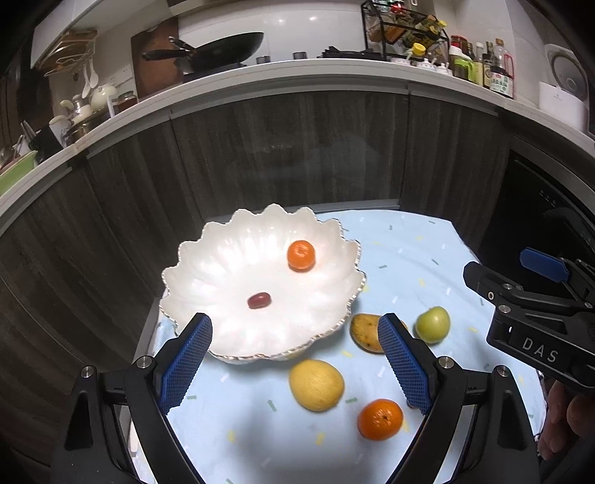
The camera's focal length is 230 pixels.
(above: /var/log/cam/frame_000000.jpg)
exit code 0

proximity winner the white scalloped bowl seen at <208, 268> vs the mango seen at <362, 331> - the mango
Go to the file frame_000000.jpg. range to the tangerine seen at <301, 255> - 0.348 m
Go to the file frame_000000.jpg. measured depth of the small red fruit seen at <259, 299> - 0.312 m
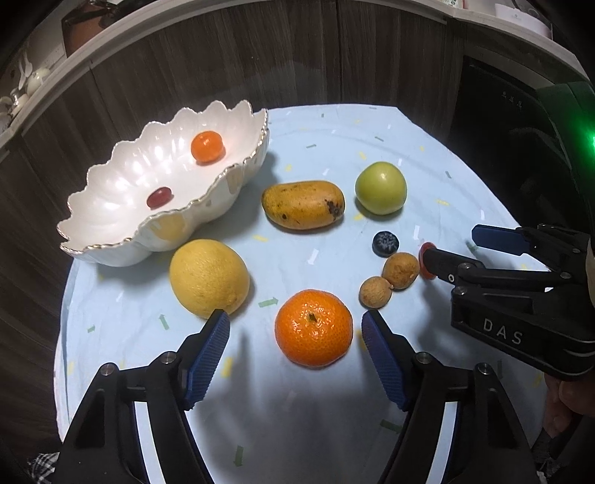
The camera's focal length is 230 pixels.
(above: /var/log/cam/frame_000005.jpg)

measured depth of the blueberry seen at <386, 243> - 0.170 m
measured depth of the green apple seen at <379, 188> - 0.175 m
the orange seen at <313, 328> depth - 0.116 m
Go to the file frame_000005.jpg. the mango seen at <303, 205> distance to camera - 0.177 m
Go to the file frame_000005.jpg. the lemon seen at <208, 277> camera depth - 0.129 m
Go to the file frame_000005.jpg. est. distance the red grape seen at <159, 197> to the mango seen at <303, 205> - 0.172 m
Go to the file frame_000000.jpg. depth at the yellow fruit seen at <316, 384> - 0.192 m
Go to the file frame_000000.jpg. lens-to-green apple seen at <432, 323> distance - 0.231 m
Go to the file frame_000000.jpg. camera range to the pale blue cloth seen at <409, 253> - 0.371 m
